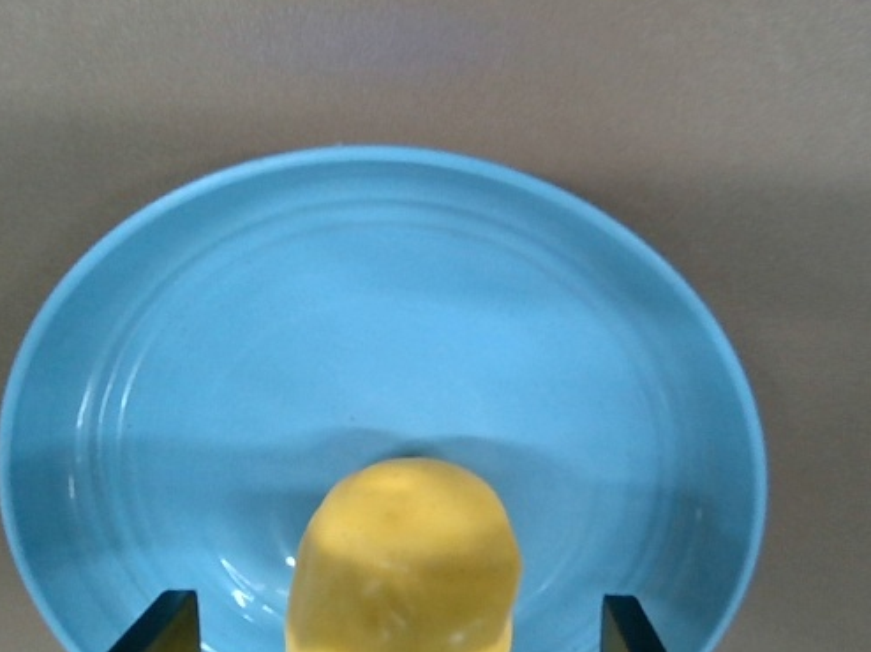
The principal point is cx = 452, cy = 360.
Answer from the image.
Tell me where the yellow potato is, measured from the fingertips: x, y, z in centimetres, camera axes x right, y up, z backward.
(0.1, 1.3, 0.5)
